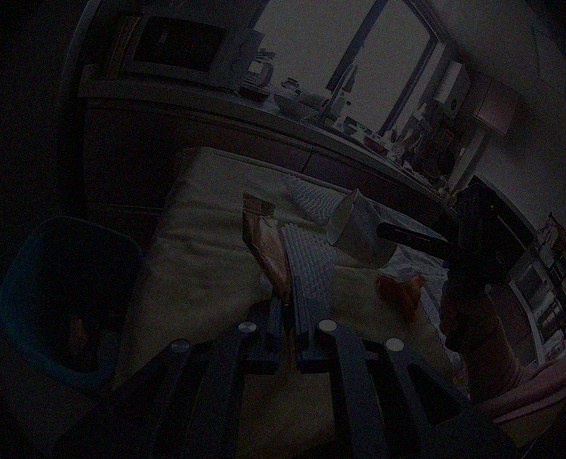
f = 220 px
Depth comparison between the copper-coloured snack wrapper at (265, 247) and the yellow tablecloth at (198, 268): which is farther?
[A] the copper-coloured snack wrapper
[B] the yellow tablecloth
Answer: B
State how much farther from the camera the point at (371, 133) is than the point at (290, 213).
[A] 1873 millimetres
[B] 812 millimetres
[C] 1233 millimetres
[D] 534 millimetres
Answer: C
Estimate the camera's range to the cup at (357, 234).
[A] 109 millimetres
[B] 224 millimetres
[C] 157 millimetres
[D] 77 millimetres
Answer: B
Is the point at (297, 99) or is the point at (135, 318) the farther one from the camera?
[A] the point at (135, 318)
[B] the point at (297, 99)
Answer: B
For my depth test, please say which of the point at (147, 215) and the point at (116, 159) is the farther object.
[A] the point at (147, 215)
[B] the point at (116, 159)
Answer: A
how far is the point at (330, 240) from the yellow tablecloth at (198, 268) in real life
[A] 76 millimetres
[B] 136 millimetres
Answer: B
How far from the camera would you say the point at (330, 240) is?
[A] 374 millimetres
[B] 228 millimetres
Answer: B
